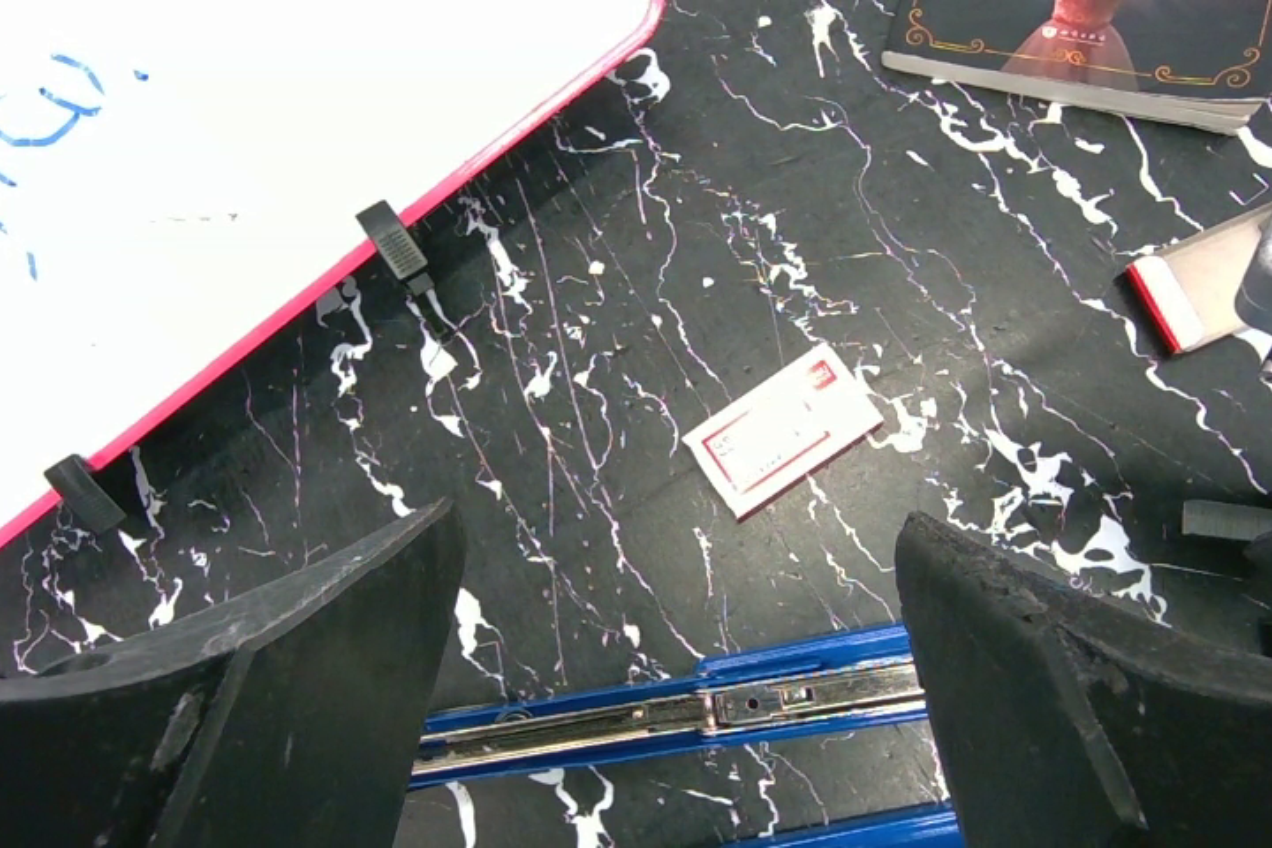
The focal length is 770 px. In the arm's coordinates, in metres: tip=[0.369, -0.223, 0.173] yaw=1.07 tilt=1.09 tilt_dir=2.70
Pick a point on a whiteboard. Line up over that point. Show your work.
Whiteboard: pixel (182, 140)
Where the gripper would land: (724, 559)
Error right in the picture ~ -0.186 m
Error up in the picture ~ 0.142 m
Picture right, in the arm's axes = (cos(yaw), sin(yaw)) = (cos(1.07), sin(1.07)) = (0.480, 0.877)
Picture up, in the arm's axes = (-sin(yaw), cos(yaw)) = (-0.877, 0.480)
Move = error right * picture right + error up * picture up = -0.186 * (0.480, 0.877) + 0.142 * (-0.877, 0.480) = (-0.214, -0.095) m
New position = tip + move = (0.369, -0.223) + (-0.214, -0.095) = (0.155, -0.318) m
Distance to move = sqrt((-0.214)**2 + (-0.095)**2) = 0.234 m
Lined up before the move (within 0.02 m)? 0.234 >= 0.02, so no
